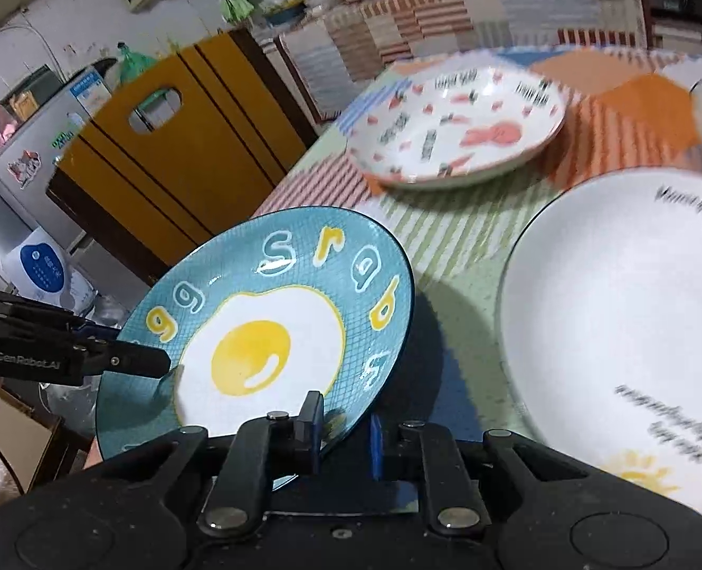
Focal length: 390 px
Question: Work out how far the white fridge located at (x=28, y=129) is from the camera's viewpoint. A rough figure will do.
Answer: The depth is 798 mm.

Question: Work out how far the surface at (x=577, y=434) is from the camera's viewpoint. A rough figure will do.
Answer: Close to 139 mm.

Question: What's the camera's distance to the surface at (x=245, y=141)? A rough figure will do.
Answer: Roughly 603 mm.

